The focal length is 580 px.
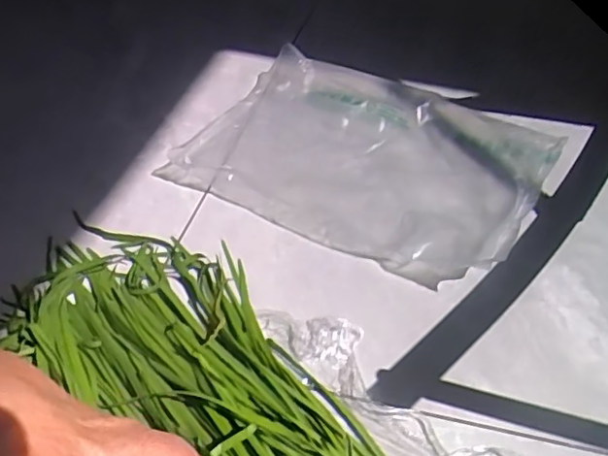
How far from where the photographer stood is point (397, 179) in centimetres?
56.0

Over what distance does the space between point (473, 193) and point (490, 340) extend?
0.152m

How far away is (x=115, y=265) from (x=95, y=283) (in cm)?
2.6

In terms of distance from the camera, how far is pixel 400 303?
46.6 cm

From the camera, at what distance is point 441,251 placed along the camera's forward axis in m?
0.466

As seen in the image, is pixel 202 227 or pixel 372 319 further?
pixel 202 227

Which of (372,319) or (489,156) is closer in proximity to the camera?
(372,319)

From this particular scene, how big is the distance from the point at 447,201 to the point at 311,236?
0.130 metres

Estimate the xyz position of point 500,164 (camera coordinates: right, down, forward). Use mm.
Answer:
(191, -62, 561)

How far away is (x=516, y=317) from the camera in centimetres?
45.1

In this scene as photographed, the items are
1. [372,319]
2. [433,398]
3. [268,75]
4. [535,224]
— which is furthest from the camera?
[268,75]

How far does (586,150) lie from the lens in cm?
57.1

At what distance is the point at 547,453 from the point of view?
1.229 ft

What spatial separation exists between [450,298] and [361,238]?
0.092 metres

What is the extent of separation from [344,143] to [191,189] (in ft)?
0.541

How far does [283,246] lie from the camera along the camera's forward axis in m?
0.514

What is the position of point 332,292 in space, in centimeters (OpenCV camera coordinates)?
(2.4, 5.4, 47.9)

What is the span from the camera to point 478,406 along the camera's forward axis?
40.1 cm

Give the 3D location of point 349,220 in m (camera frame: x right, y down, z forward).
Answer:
(0.041, -0.007, 0.521)

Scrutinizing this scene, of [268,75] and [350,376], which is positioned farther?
[268,75]

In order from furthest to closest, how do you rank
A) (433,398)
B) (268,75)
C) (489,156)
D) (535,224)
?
(268,75), (489,156), (535,224), (433,398)

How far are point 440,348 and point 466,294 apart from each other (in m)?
0.058

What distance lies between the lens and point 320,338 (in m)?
0.438
